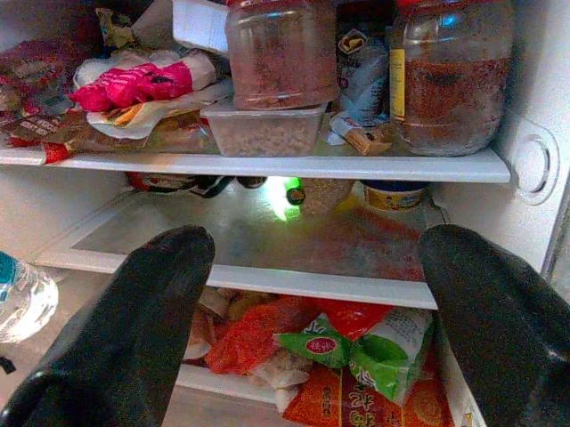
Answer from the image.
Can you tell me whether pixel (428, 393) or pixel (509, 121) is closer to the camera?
Pixel (509, 121)
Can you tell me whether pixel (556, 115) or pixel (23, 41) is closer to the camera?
Pixel (556, 115)
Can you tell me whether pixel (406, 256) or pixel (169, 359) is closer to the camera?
Pixel (169, 359)
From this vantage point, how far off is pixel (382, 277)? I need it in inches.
16.6 inches
